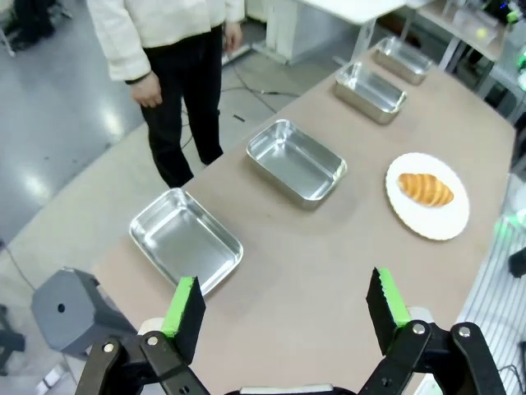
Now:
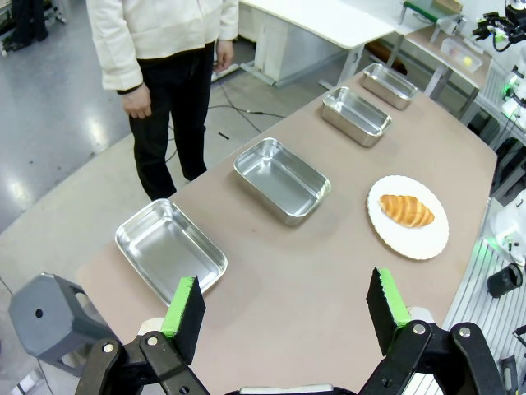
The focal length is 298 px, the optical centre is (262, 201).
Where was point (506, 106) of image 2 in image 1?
[522, 79]
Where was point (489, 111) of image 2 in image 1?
[505, 84]
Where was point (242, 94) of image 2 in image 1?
[255, 75]
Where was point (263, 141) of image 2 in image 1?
[276, 123]
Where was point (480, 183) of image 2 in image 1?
[499, 159]
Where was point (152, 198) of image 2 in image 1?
[169, 186]
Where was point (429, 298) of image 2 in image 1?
[450, 279]
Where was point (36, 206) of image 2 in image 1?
[54, 201]
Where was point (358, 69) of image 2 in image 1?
[371, 44]
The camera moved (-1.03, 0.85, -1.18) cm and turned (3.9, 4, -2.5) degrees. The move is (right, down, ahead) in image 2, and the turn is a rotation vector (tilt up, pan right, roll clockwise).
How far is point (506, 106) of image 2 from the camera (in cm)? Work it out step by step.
In image 1: (522, 79)
Lens distortion: too large to triangulate
Depth ~ 132.2 cm
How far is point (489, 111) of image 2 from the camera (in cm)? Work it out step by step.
In image 1: (505, 84)
Lens distortion: too large to triangulate
Depth ~ 136.9 cm
